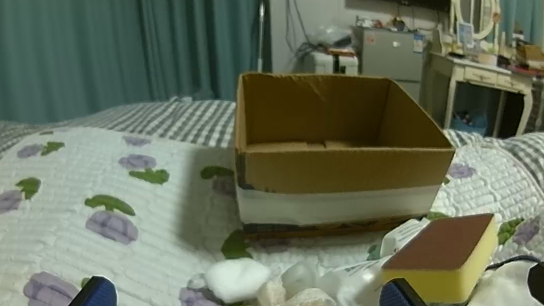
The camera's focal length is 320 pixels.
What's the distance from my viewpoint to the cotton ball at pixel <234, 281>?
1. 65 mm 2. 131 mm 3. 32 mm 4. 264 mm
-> 4
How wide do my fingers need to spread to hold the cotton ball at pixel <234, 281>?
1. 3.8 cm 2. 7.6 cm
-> 1
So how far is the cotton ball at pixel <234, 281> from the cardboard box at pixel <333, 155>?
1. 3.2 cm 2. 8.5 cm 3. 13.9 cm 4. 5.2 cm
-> 3
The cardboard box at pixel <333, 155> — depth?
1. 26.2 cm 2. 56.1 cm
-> 1
